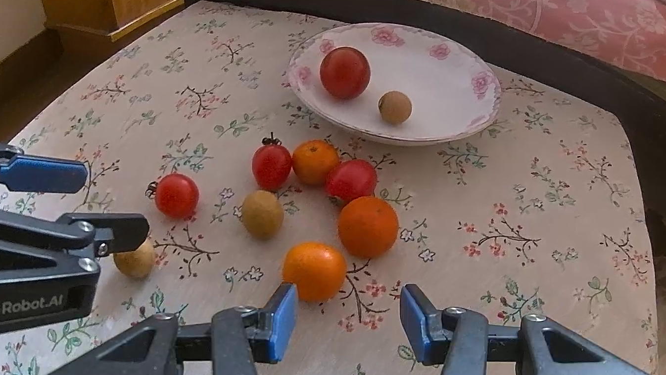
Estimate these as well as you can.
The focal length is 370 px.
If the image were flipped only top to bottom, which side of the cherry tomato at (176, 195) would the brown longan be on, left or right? right
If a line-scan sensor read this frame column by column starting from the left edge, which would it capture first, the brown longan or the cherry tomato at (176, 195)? the cherry tomato
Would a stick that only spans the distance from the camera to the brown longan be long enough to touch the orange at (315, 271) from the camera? yes
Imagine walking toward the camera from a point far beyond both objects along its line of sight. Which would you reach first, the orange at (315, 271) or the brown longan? the brown longan
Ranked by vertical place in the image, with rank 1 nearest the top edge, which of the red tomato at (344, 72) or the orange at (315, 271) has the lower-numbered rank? the red tomato
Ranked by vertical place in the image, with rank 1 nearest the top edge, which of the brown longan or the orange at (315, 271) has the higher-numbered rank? the orange
